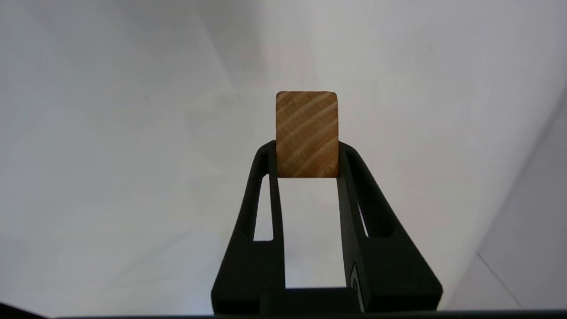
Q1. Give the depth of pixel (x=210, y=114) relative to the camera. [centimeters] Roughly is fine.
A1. That's 19 cm.

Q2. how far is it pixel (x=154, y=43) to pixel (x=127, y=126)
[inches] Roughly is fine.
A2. ~2 in

